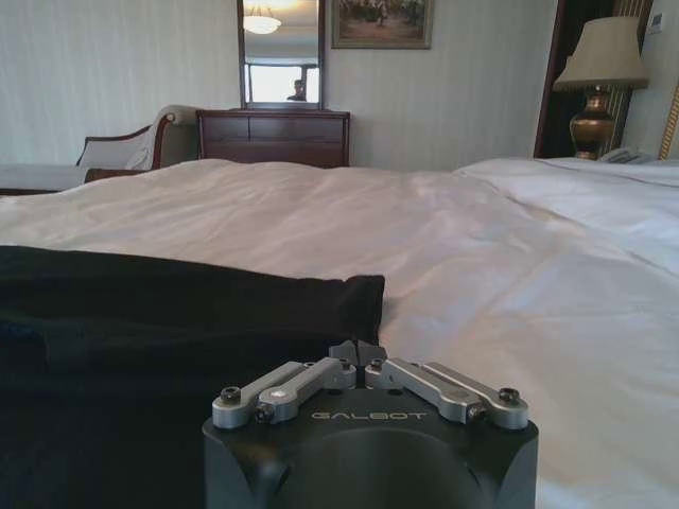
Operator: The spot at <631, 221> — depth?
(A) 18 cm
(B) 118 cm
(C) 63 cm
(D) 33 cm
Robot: (C) 63 cm
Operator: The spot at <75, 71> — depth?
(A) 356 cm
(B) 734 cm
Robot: (A) 356 cm
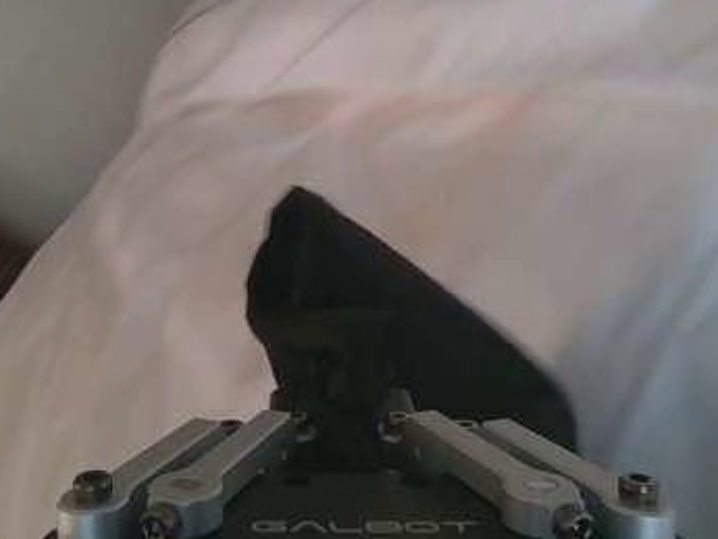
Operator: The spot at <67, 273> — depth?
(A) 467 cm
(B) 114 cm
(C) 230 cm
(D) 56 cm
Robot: (B) 114 cm
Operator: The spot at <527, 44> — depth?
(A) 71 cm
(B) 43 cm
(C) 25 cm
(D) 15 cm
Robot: (B) 43 cm
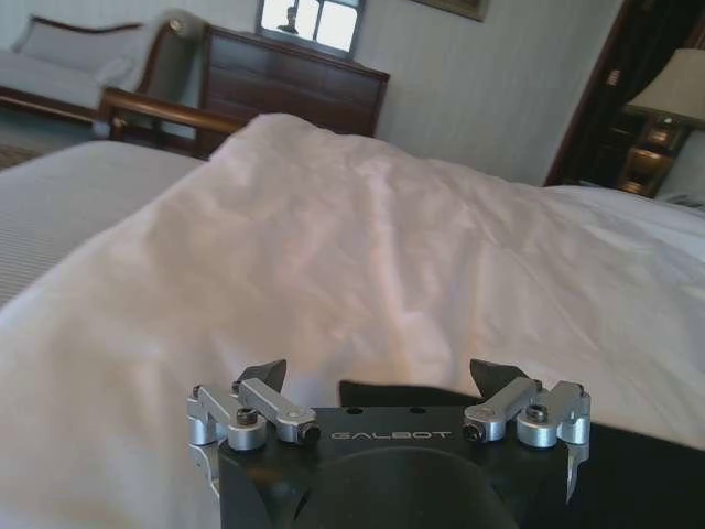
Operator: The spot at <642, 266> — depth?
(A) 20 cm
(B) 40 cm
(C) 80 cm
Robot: (C) 80 cm
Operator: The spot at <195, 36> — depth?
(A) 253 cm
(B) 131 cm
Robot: (A) 253 cm
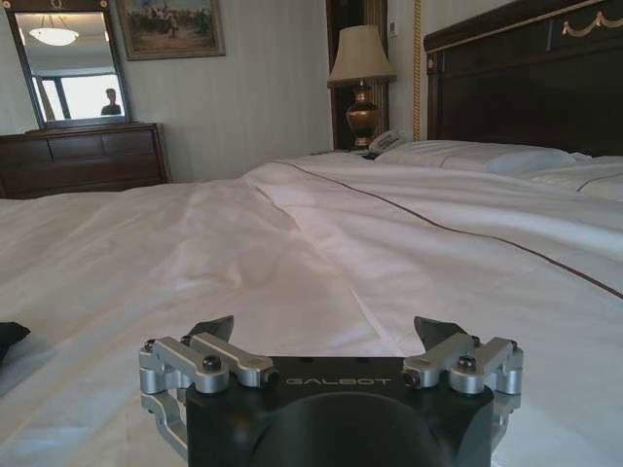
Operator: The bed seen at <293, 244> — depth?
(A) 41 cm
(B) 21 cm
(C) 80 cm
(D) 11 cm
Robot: (C) 80 cm
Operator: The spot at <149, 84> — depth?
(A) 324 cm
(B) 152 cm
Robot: (A) 324 cm
